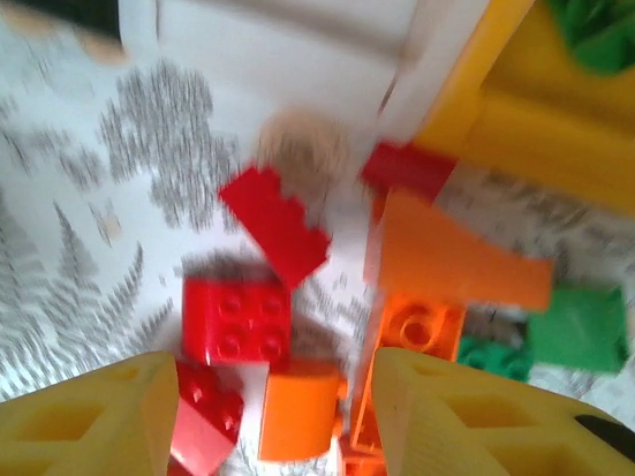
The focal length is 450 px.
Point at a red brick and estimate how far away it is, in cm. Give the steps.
Position in the image: (235, 322)
Opposite edges: (182, 320), (290, 320)
Span in pixels = 290 - 182 = 108 px
Real span ≈ 4.7 cm
Distance from the camera = focal length · real span / span in pixels = 450 · 4.7 / 108 = 19.6 cm
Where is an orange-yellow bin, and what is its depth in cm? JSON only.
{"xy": [543, 107], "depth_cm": 15.9}
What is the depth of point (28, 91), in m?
0.208
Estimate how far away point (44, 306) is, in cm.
20.2
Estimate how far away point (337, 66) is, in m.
0.165
